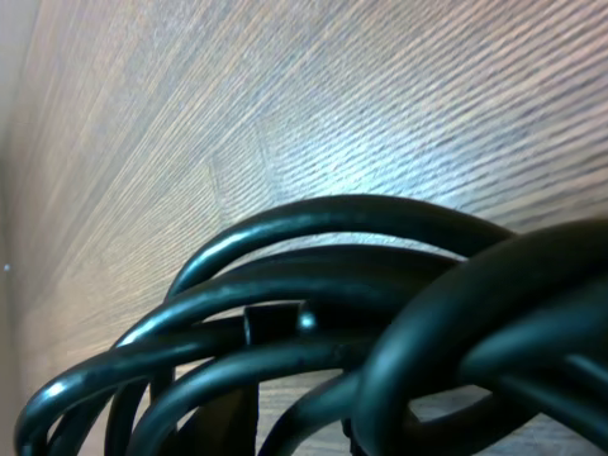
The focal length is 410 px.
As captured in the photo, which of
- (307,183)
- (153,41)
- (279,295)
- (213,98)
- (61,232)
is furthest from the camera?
(61,232)

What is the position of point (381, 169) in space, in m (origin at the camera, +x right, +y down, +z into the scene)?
(0.022, -0.017, 0.115)

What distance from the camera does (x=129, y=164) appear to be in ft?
0.836

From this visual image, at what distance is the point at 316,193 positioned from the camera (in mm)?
135

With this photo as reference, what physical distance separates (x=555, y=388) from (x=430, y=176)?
0.058 m

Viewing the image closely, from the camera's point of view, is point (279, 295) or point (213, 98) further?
point (213, 98)

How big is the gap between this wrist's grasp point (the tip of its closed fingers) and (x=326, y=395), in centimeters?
2.8

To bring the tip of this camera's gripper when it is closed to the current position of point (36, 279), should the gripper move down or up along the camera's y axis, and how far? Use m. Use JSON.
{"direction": "down", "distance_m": 0.027}

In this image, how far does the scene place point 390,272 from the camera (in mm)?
64

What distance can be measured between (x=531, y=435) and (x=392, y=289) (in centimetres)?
3.6

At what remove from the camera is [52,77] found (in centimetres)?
39.9

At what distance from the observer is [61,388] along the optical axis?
69mm

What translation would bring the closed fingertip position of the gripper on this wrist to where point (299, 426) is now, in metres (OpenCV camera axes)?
(-0.001, 0.001, -0.022)

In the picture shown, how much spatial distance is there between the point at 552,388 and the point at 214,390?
0.053 metres

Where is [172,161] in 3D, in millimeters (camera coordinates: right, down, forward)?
(-67, -34, 210)

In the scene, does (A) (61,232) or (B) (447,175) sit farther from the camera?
(A) (61,232)

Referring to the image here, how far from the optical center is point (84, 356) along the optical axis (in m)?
0.345

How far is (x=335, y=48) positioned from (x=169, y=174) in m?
0.122

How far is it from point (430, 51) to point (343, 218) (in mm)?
61

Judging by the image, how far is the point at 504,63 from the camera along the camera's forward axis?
9.0 centimetres

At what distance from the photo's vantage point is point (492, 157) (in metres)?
0.093

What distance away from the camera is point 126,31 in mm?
253

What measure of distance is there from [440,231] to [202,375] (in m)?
0.047

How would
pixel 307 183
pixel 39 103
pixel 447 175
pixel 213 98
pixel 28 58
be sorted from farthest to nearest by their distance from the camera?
pixel 28 58 → pixel 39 103 → pixel 213 98 → pixel 307 183 → pixel 447 175

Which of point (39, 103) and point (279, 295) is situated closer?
point (279, 295)

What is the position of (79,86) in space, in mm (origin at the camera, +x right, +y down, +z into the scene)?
(-182, -114, 331)

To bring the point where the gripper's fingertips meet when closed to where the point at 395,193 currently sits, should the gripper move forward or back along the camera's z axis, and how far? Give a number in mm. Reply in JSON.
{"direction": "forward", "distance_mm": 17}
